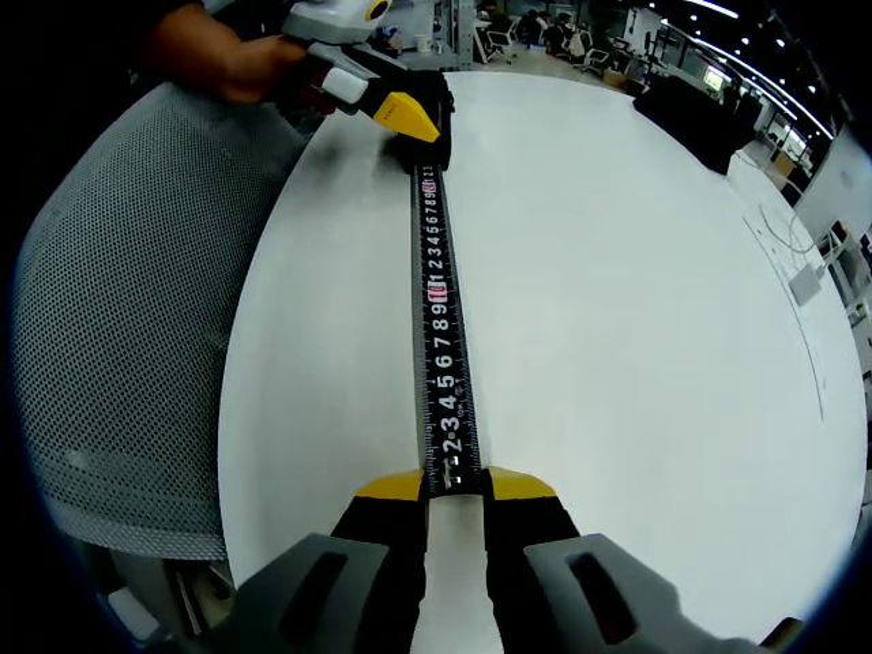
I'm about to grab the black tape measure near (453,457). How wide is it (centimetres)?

2.3 cm

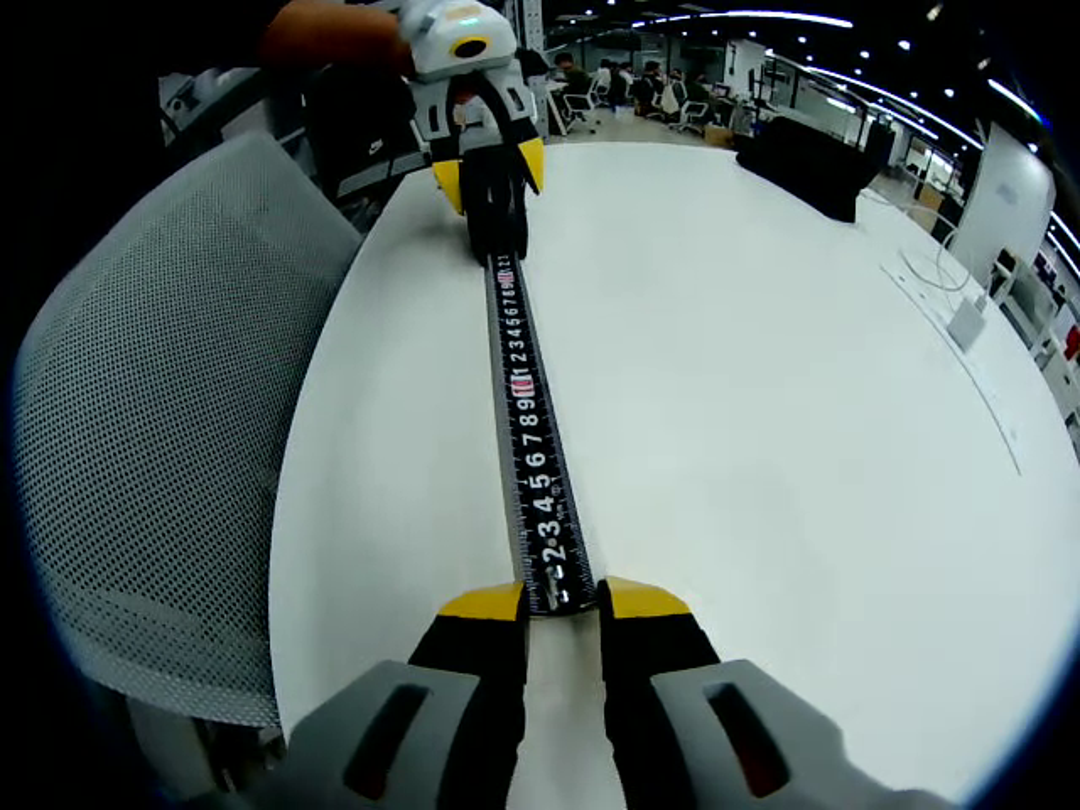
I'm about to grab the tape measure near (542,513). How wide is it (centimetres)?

2.4 cm

